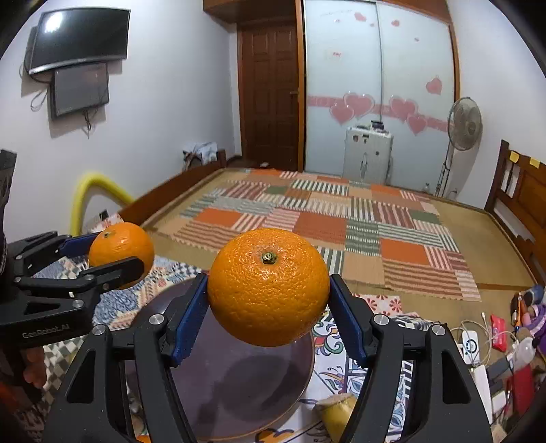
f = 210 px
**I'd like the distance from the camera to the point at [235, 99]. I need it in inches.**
93.9in

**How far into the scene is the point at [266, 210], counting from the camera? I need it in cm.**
84.0cm

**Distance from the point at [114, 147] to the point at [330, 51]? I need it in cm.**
190.6cm

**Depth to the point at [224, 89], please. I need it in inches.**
85.8in

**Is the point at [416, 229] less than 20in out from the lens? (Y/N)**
N

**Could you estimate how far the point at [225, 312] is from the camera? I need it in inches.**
3.4in

